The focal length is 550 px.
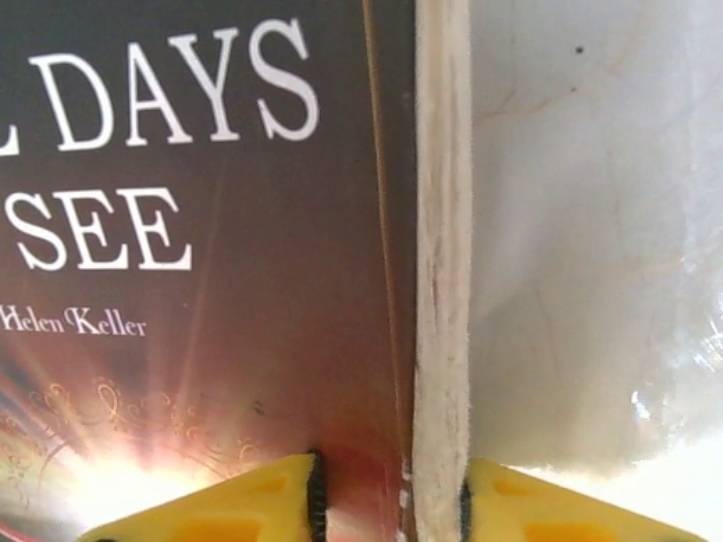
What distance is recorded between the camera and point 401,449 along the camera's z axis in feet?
0.261

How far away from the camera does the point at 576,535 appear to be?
0.069 metres

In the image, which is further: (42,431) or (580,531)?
(42,431)

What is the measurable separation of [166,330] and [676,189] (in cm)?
7.6

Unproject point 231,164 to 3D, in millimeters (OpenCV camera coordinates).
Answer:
(-17, -14, 73)

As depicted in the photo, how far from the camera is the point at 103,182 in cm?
8.0

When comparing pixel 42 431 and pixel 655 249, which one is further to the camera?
pixel 42 431

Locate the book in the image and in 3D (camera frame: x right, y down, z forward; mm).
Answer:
[152,232], at (-30, -6, 81)

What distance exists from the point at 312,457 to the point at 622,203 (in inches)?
2.35

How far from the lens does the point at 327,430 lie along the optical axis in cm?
8.3

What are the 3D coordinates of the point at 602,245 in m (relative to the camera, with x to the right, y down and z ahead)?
(0.033, -0.004, 0.074)

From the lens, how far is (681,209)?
0.069 metres

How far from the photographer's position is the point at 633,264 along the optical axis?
0.074 meters

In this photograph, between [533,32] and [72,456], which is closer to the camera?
[533,32]

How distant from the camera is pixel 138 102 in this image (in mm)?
73

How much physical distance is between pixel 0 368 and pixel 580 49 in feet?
0.366

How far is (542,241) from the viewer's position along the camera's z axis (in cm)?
7.6

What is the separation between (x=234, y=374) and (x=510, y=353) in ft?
0.143
